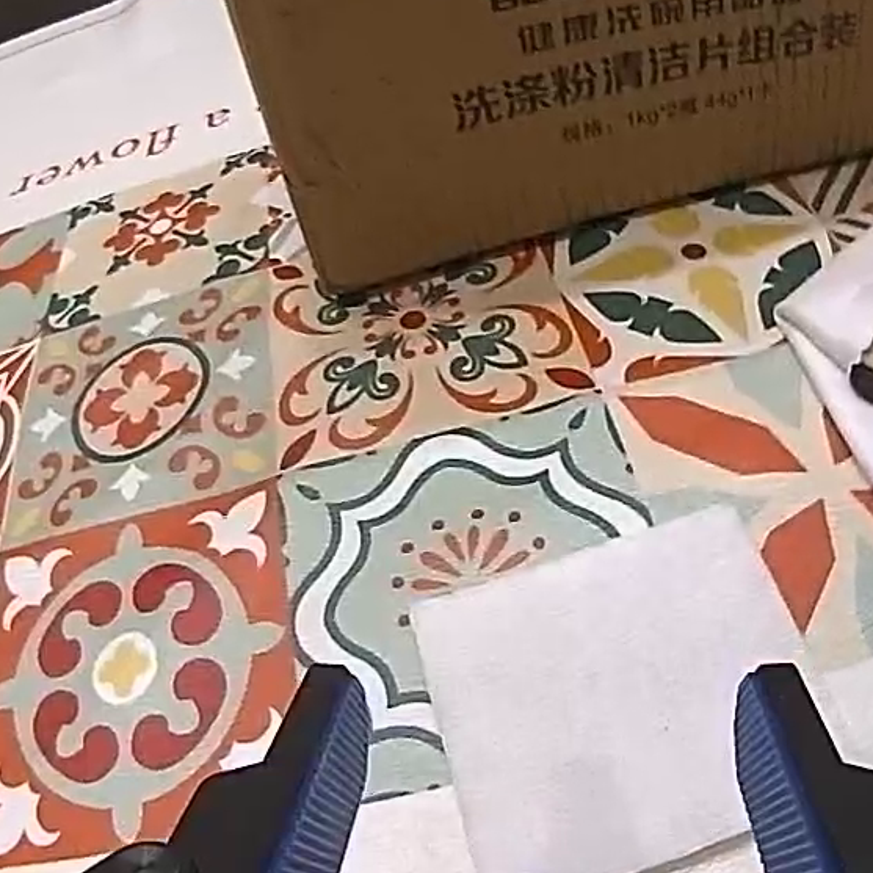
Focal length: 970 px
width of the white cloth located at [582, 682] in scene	80 mm
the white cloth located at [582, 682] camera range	204 mm
